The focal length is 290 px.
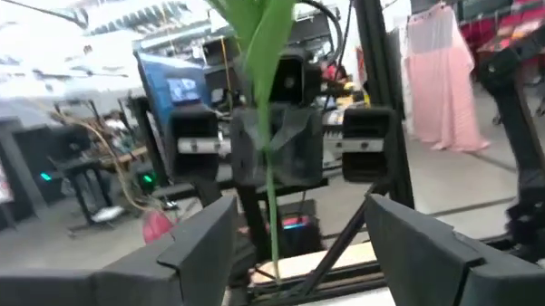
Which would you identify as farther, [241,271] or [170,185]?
[170,185]

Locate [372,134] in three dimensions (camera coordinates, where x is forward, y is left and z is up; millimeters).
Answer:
(231, -79, 15)

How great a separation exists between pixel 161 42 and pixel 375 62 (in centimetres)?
539.3

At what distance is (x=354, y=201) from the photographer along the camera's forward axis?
9.840 feet

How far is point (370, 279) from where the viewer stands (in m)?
0.595

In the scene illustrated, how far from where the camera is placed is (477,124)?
3497 mm

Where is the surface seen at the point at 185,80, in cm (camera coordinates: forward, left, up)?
(146.0, 42.8, 35.8)

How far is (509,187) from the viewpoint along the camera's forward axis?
8.044ft

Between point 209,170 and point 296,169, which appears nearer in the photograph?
point 296,169

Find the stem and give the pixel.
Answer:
[272,221]

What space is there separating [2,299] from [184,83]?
4.915 ft

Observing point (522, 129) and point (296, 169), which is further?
point (522, 129)

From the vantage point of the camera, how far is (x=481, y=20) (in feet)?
15.278

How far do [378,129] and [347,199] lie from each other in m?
2.970

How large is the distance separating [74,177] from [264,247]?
3842 millimetres

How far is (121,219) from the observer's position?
4346 millimetres

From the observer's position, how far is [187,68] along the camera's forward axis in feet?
4.963

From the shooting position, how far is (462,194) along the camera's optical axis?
8.380 feet
